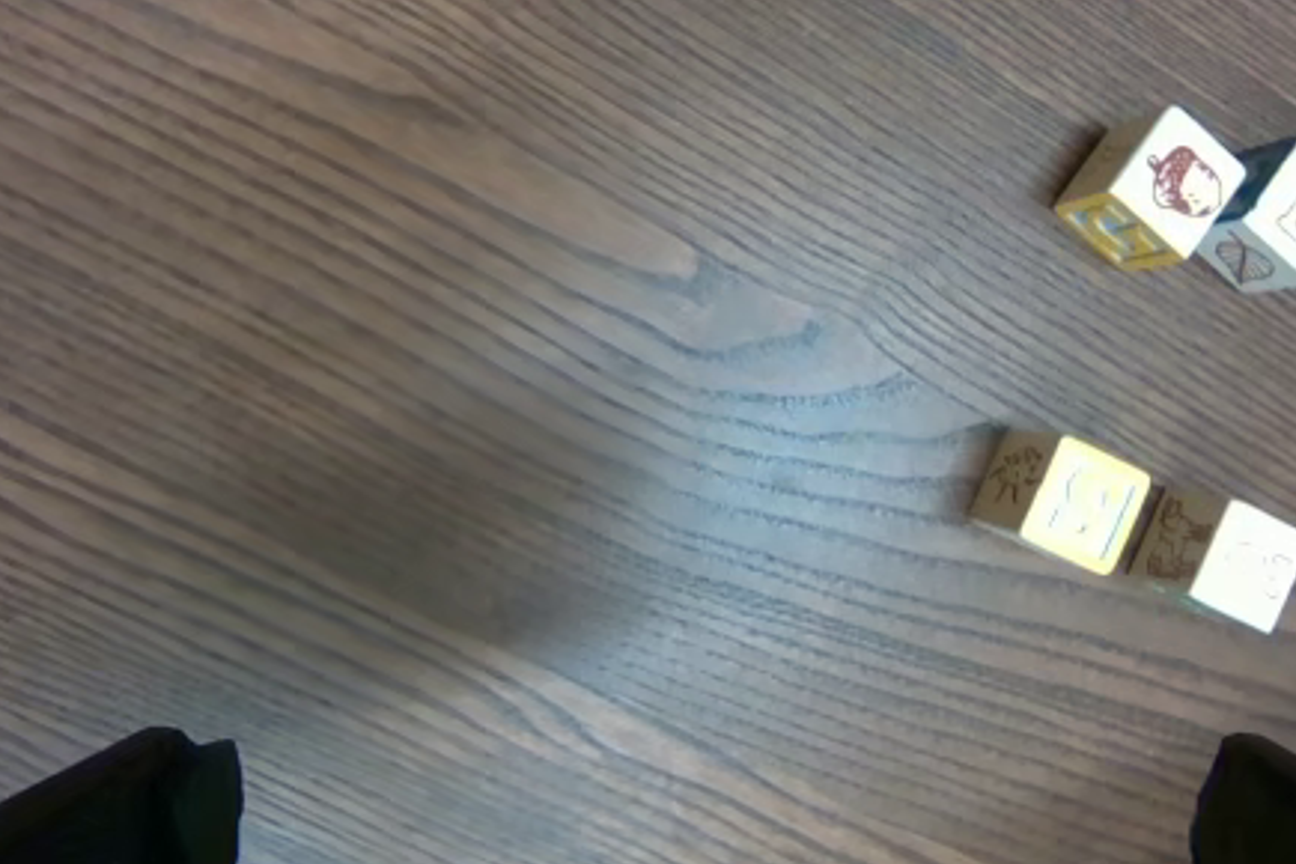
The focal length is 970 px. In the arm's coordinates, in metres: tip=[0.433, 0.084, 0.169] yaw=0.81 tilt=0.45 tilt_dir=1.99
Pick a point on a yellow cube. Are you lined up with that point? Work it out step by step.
Yellow cube: at (1065, 499)
Going straight down, the gripper lands at: (560, 539)
Gap right in the image ≈ 0.133 m
Gap up in the image ≈ 0.014 m
Image right, in the arm's axes = (cos(yaw), sin(yaw)) = (cos(0.81), sin(0.81)) = (0.689, 0.724)
Image up, in the arm's axes = (-sin(yaw), cos(yaw)) = (-0.724, 0.689)
Move = gap right · image right + gap up · image up = 0.133 · (0.689, 0.724) + 0.014 · (-0.724, 0.689) = (0.082, 0.106) m
Goal = tip + move = (0.433, 0.084) + (0.082, 0.106) = (0.515, 0.190) m
Length of the move = √(0.082² + 0.106²) = 0.134 m
Lined up (within 0.02 m)? 0.134 ≥ 0.02, so no
